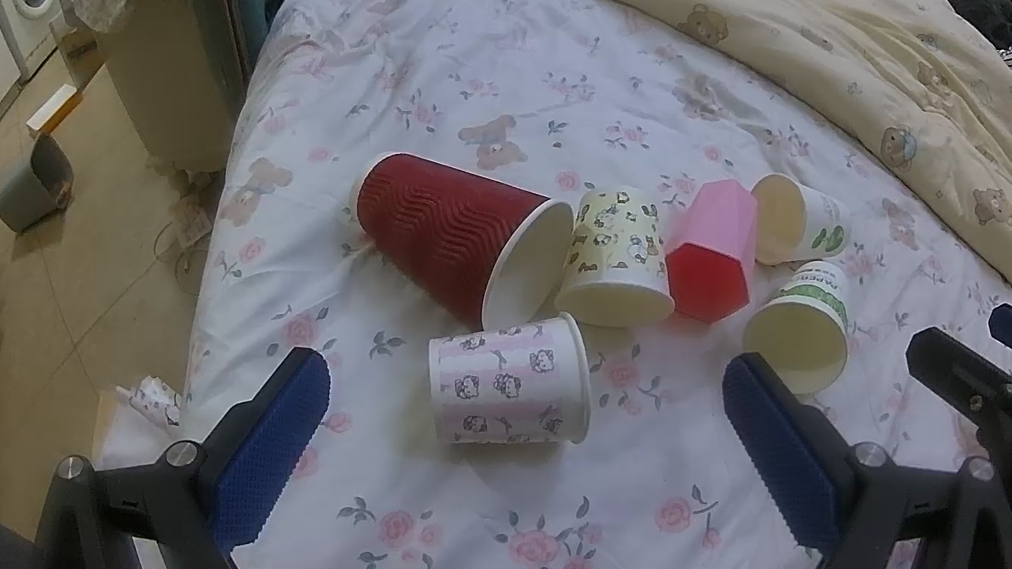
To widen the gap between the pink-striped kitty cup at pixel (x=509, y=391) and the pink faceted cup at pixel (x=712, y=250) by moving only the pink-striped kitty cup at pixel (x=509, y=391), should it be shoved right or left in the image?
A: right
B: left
B

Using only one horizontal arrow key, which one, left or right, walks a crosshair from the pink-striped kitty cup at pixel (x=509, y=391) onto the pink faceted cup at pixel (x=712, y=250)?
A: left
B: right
B

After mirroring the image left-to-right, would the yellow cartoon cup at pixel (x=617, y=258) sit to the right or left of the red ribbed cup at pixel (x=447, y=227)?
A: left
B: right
A

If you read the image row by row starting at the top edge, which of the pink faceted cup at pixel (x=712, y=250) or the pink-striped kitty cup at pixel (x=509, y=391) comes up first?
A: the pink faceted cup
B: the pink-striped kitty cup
A

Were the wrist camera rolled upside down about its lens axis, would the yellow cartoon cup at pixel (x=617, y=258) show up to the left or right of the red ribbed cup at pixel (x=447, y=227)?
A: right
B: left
B

